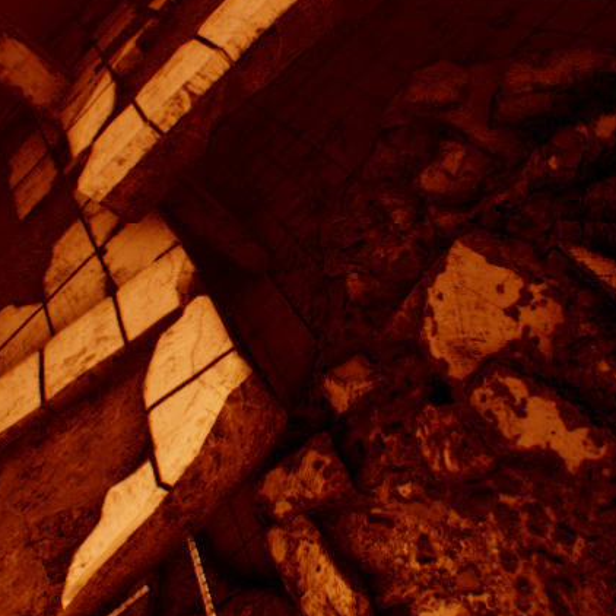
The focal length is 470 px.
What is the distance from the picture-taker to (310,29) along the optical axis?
2607 millimetres

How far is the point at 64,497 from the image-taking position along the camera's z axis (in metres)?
2.38

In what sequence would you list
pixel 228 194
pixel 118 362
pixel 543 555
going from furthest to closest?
pixel 228 194, pixel 543 555, pixel 118 362

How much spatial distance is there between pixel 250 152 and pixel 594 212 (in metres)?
5.89

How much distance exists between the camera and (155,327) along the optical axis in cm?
276

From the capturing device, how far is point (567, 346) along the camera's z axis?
117 inches

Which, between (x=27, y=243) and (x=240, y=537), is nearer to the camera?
(x=27, y=243)

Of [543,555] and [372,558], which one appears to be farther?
[372,558]

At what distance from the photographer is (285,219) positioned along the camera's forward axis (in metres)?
6.39

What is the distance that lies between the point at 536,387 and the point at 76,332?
9.61ft

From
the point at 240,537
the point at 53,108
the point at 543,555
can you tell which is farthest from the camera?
the point at 240,537

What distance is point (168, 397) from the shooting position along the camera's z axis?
7.61 feet

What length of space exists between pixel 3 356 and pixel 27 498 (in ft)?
4.74

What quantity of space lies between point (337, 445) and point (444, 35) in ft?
18.8

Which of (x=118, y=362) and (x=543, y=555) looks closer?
(x=118, y=362)

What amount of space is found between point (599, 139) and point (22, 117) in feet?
18.4

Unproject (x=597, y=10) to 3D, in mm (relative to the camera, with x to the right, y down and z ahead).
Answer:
(3282, -3367, 4918)

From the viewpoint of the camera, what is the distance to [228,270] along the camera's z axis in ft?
21.6

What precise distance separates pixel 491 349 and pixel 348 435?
1484 millimetres

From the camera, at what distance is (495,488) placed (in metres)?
3.24

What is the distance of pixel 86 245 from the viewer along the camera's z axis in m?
3.55

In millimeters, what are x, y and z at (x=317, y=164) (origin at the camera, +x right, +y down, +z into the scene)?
(143, -2087, 6568)

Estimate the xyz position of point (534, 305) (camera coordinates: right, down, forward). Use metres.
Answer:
(1.51, -0.02, 3.06)
